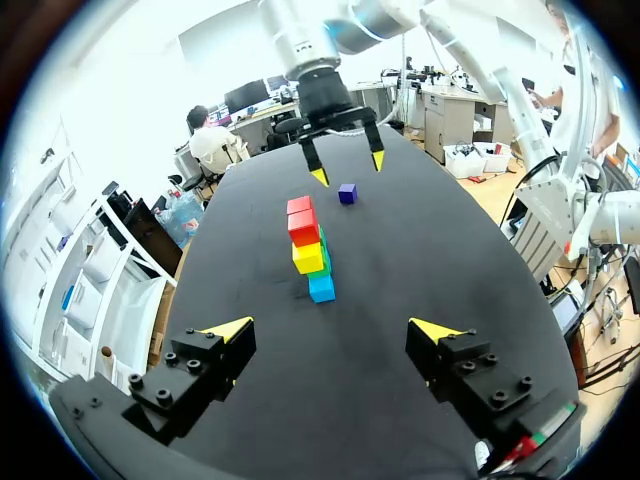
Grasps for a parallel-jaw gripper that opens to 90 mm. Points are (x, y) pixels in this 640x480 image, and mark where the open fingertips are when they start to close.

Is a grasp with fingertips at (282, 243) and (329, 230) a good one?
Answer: Yes

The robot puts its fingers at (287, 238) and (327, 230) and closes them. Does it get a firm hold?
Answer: Yes

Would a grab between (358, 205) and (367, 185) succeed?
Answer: No

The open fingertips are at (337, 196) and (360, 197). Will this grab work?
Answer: Yes

